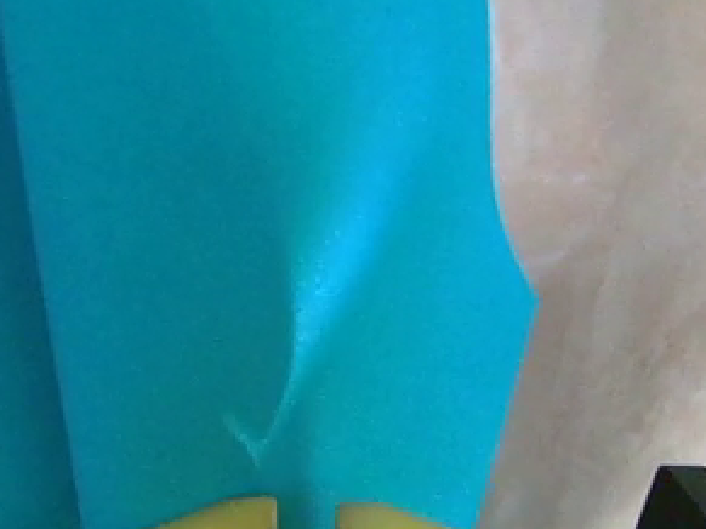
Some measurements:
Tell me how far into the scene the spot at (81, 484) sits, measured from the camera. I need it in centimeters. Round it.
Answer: Approximately 9 centimeters.
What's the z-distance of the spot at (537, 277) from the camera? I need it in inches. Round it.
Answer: Approximately 6 inches.
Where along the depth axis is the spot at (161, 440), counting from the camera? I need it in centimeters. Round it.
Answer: Approximately 9 centimeters.
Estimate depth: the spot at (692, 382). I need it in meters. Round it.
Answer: Approximately 0.23 meters.
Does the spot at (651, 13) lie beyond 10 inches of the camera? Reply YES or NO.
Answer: NO.
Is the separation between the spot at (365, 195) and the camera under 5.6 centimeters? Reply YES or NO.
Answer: NO.
